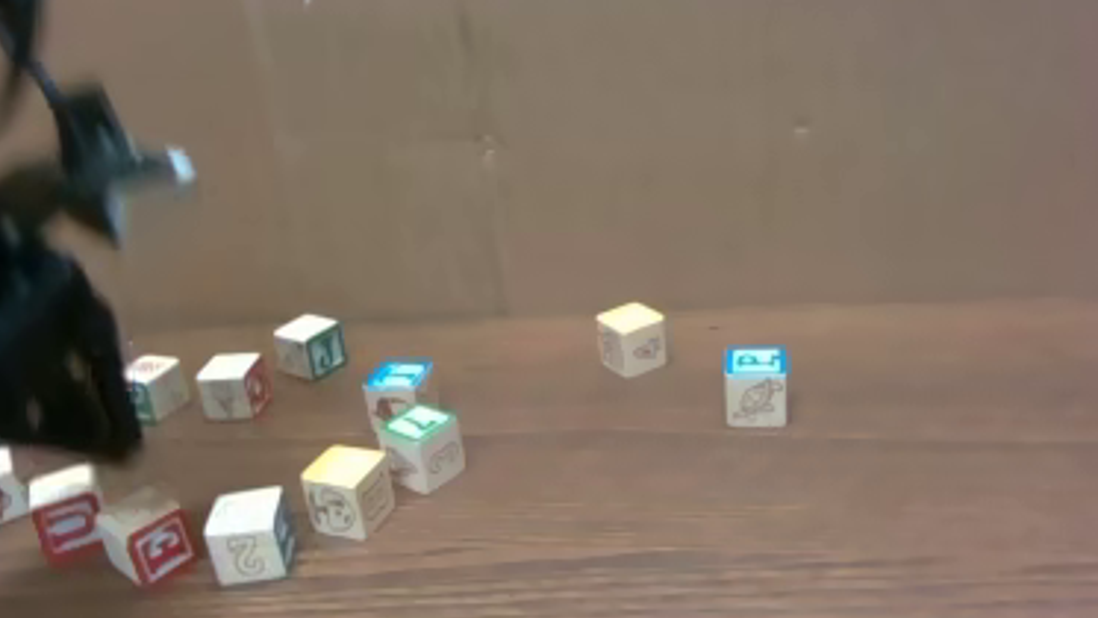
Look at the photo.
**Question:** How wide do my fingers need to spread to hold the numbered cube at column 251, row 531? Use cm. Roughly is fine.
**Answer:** That'd be about 4 cm.

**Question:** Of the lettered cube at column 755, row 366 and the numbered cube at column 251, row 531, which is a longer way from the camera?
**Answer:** The lettered cube is further.

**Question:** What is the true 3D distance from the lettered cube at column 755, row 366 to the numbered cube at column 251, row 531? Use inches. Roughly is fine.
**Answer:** Looks like 10 in.

